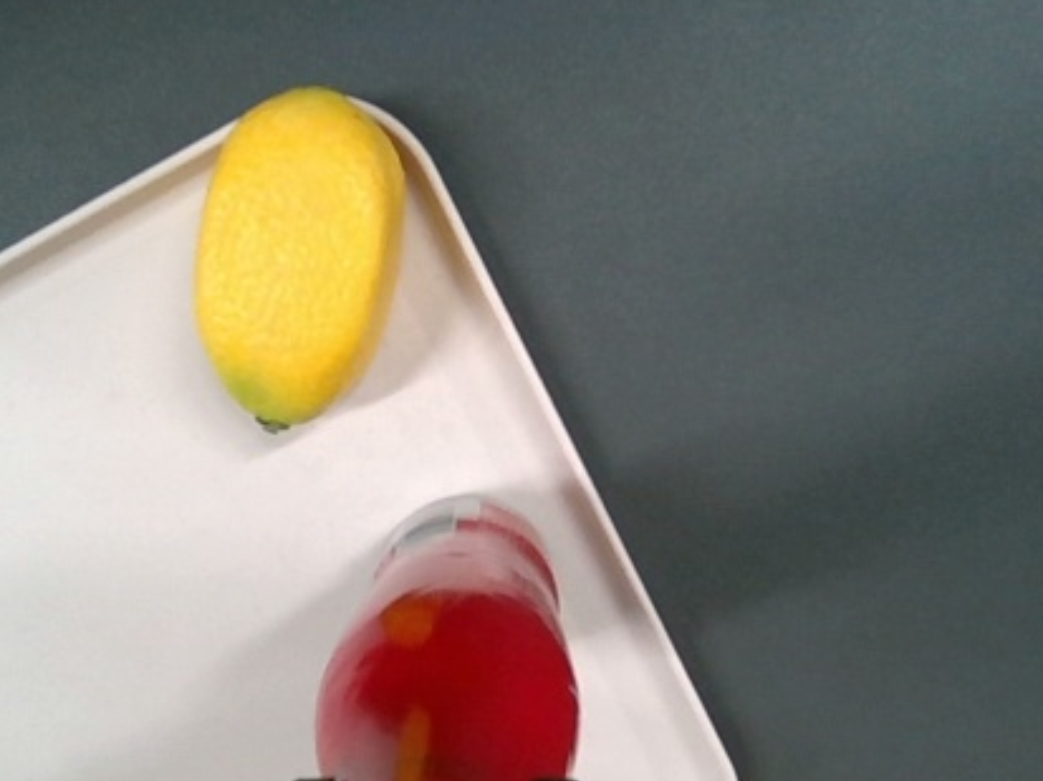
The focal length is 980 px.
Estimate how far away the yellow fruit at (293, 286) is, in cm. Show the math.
True size ≈ 8.4 cm
Edge pixels: (273, 429), (321, 89)
Size in the image = √((321 - 273)² + (429 - 89)²) = 343 px
Depth = focal length × true size / size in the image = 980 × 8.4 / 343 = 24.0 cm
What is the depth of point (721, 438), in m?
0.288
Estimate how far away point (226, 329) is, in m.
0.230
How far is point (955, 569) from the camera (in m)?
0.297
